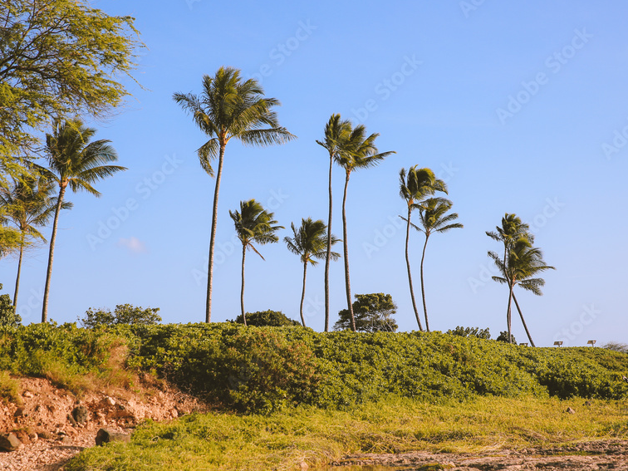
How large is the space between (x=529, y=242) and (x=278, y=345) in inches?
1353

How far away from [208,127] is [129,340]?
14120 mm

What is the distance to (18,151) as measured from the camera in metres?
12.8

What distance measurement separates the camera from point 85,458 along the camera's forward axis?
908 centimetres

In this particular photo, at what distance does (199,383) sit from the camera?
549 inches

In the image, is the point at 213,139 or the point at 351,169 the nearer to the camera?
the point at 213,139

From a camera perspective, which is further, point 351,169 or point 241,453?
point 351,169

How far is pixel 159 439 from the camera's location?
10.7 metres

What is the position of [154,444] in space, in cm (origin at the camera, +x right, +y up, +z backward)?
(-294, -386, -1041)

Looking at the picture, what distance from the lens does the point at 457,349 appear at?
65.5ft

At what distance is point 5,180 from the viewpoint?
12232 mm

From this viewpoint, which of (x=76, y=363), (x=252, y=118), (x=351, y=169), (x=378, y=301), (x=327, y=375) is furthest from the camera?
(x=378, y=301)

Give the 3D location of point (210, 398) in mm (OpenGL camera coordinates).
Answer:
(-2521, -3970, -13721)

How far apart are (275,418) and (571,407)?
399 inches

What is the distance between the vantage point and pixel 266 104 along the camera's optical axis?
26.2 metres

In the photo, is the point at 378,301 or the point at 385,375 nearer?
the point at 385,375

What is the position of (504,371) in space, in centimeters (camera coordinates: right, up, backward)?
(683, -488, -2010)

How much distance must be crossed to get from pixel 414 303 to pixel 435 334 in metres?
15.9

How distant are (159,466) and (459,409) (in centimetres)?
930

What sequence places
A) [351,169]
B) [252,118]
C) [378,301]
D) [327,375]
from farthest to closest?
[378,301] > [351,169] > [252,118] > [327,375]

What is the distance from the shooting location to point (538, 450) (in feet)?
37.2

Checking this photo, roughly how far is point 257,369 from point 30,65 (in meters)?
8.86

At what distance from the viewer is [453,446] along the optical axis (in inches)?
461
